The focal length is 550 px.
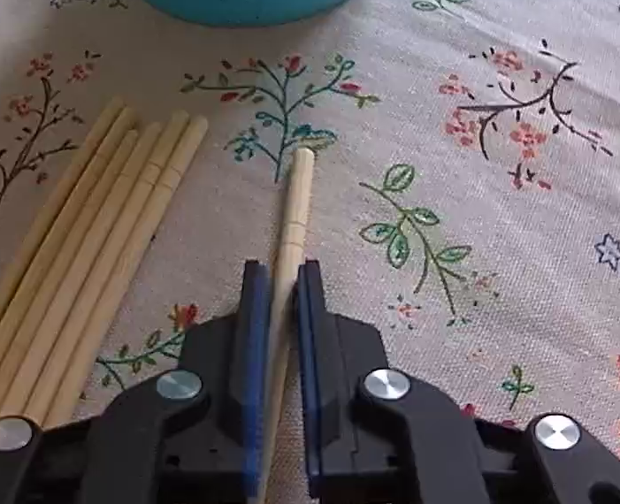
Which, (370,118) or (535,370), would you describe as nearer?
(535,370)

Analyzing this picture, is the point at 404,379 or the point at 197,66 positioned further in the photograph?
the point at 197,66

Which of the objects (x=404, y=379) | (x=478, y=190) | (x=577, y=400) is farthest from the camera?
(x=478, y=190)

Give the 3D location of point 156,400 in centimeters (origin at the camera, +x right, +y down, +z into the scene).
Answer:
(-2.3, 2.4, 8.0)

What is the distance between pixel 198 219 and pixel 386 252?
4.9cm

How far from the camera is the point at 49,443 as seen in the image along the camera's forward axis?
0.075 meters

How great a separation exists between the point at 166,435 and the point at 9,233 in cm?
9.4

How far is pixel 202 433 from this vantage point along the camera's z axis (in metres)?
0.079

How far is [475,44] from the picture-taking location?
161 millimetres

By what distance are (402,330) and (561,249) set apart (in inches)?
1.93

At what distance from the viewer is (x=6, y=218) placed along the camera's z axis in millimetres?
140

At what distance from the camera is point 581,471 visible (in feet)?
0.213

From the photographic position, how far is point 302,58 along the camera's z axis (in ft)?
0.526

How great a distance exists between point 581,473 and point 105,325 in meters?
0.109

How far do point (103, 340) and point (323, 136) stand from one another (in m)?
0.081

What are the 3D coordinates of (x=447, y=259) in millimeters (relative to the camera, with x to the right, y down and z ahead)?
(35, 3, 135)

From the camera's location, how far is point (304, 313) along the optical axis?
0.108 meters

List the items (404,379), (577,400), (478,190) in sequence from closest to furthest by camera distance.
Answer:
(404,379), (577,400), (478,190)

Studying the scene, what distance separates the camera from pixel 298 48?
0.531ft

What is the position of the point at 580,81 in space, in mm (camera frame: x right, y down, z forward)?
(89, -51, 155)

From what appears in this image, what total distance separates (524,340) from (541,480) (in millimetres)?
66

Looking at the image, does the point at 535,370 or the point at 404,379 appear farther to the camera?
the point at 535,370

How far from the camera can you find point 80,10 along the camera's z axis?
17.0cm
